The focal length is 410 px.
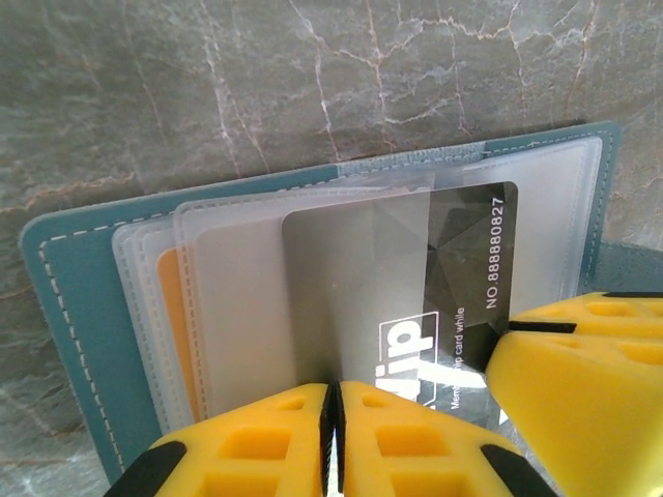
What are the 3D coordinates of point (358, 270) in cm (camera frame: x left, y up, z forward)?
(-0.7, -0.5, 8.7)

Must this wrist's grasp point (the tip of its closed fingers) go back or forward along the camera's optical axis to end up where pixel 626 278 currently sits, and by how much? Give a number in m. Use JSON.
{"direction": "forward", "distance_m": 0.040}

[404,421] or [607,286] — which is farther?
[607,286]

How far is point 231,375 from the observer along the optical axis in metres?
0.085

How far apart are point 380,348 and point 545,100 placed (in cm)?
8.6

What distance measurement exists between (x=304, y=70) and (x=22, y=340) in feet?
0.237

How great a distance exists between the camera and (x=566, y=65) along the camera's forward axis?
11.5 centimetres

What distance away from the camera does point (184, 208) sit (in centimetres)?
7.5

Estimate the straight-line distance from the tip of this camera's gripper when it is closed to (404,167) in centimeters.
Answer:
5.7

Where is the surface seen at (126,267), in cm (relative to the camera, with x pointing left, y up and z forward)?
(3.6, -0.3, 7.3)

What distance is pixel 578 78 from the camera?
0.393 feet

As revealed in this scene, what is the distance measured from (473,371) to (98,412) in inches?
3.41

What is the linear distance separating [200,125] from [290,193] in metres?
0.021

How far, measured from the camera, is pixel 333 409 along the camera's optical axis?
3.36 inches

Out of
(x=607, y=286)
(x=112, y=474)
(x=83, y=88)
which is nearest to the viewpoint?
(x=83, y=88)

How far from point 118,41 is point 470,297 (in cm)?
8.8

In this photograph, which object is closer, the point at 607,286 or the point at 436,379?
the point at 436,379

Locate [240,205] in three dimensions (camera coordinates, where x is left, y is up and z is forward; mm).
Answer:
(16, 8, 78)

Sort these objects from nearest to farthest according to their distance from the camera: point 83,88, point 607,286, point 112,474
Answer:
1. point 83,88
2. point 112,474
3. point 607,286

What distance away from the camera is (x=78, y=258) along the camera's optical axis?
0.070 meters

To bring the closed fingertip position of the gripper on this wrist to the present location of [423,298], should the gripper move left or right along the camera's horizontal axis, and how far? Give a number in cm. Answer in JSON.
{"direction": "right", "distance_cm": 2.1}

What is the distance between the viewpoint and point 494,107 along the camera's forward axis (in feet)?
0.353

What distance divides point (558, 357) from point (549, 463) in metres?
0.022

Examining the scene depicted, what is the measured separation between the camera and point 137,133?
2.77 inches

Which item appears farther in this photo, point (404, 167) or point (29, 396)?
point (404, 167)

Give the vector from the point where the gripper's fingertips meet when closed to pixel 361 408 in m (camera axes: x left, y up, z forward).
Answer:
(-0.005, 0.005, -0.018)

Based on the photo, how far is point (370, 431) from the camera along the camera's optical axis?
0.068 meters
